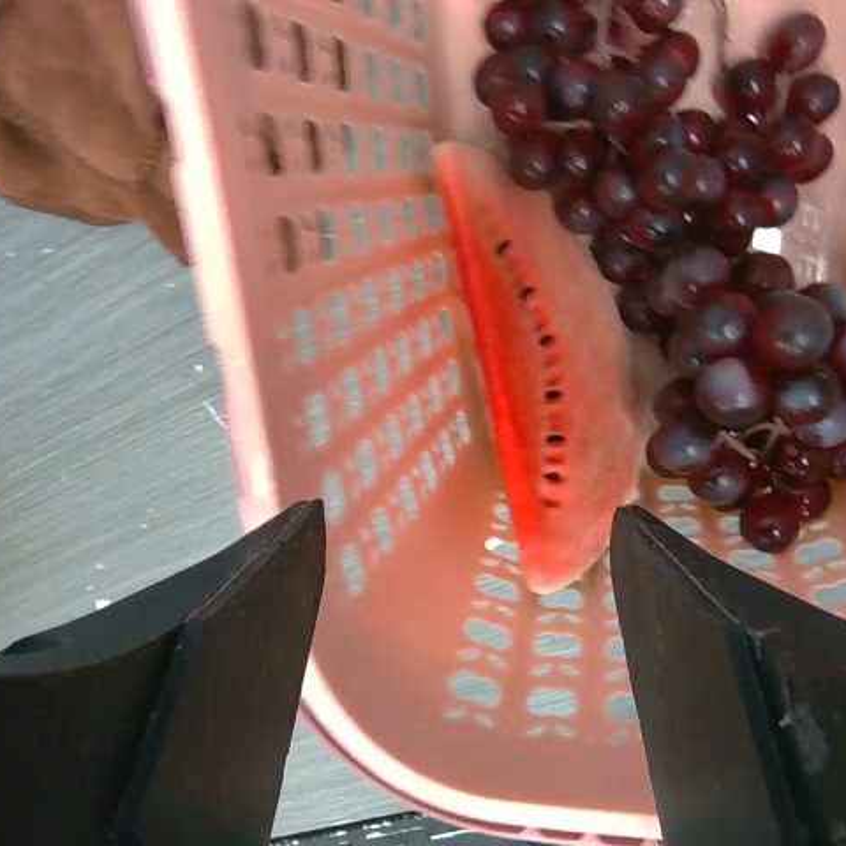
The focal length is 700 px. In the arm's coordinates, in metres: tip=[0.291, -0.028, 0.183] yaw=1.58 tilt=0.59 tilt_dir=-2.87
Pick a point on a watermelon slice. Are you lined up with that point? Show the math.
Watermelon slice: pixel (549, 335)
Where the gripper would land: (510, 418)
Error right in the image: about 0.009 m
Error up in the image: about 0.022 m
Image right, in the arm's axes = (cos(yaw), sin(yaw)) = (cos(1.58), sin(1.58)) = (-0.009, 1.000)
Image up, in the arm's axes = (-sin(yaw), cos(yaw)) = (-1.000, -0.009)
Move = error right * image right + error up * image up = 0.009 * (-0.009, 1.000) + 0.022 * (-1.000, -0.009) = (-0.022, 0.009) m
Target = tip + move = (0.291, -0.028) + (-0.022, 0.009) = (0.269, -0.019) m
Distance to move = sqrt((-0.022)^2 + 0.009^2) = 0.024 m
Lined up (within 0.02 m)? 0.024 >= 0.02, so no
